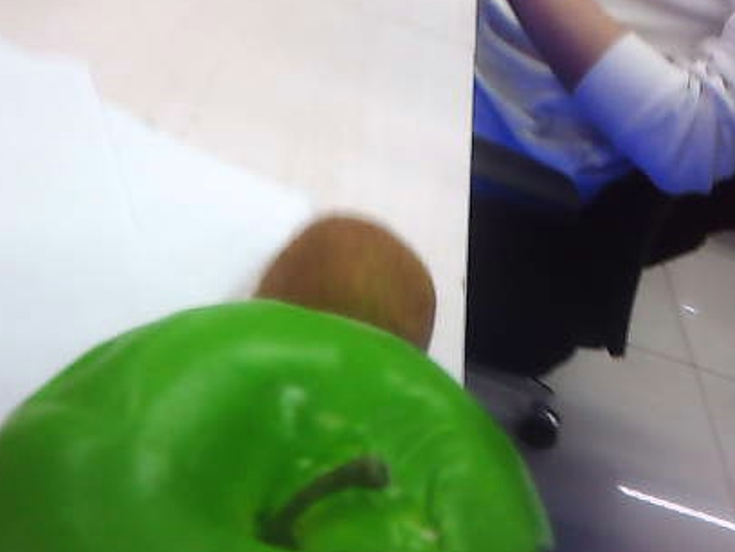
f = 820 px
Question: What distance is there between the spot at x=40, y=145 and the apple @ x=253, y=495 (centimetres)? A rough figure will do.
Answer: About 27 cm.

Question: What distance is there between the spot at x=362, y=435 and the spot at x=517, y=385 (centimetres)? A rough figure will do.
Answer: About 138 cm.

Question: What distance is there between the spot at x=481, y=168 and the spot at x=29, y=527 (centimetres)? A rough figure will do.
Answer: About 65 cm.

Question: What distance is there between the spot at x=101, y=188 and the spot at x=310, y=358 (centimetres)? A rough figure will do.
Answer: About 24 cm.

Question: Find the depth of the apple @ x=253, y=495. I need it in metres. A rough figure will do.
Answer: Roughly 0.09 m from the viewpoint.

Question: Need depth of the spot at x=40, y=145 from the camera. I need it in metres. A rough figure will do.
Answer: It's roughly 0.32 m from the lens.

